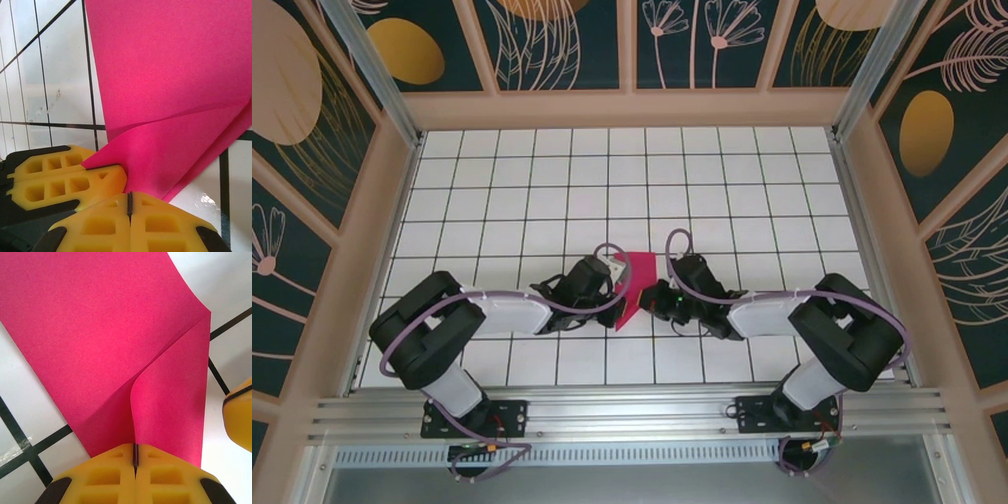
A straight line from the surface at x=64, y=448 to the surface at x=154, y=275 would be ten centimetres long.
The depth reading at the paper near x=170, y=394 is ten centimetres.
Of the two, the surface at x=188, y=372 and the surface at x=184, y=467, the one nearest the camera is the surface at x=184, y=467.
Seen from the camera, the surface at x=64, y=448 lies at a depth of nine centimetres.
